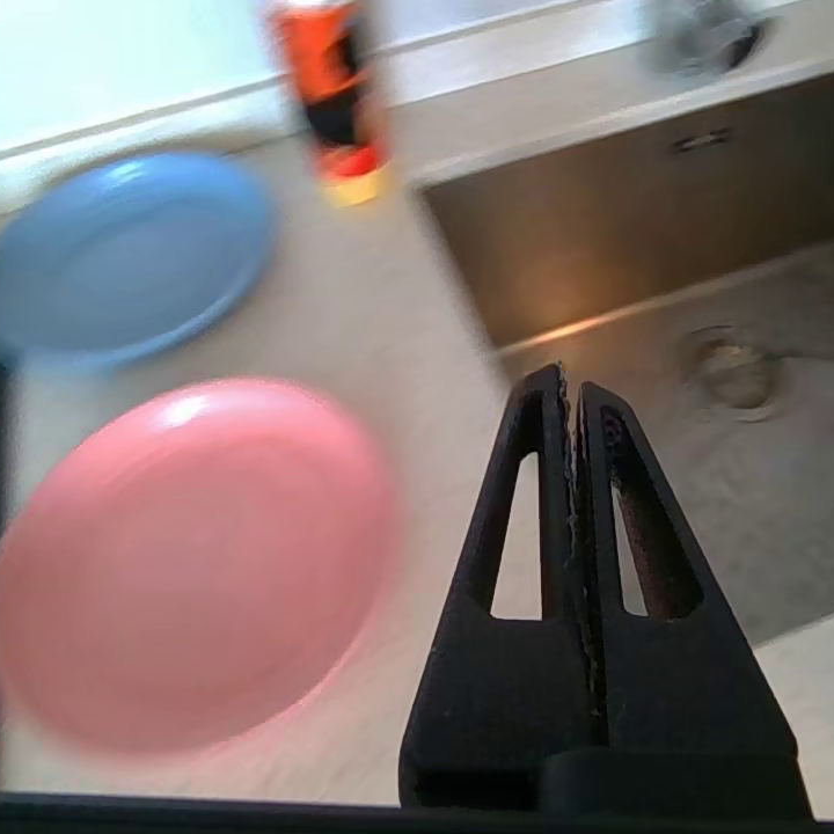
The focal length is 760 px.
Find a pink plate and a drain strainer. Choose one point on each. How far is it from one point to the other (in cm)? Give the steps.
Pink plate: pixel (191, 563), depth: about 39.6 cm
Drain strainer: pixel (732, 368), depth: about 70.8 cm
Gap across the image: about 40.1 cm
Depth gap = 70.8 - 39.6 = 31.2 cm
Straight-line distance = sqrt(gap across the image^2 + depth gap^2) = sqrt(40.1^2 + 31.2^2) = 50.8 cm
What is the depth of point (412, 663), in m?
0.36
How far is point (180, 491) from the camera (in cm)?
42.2
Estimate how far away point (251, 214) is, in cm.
53.5
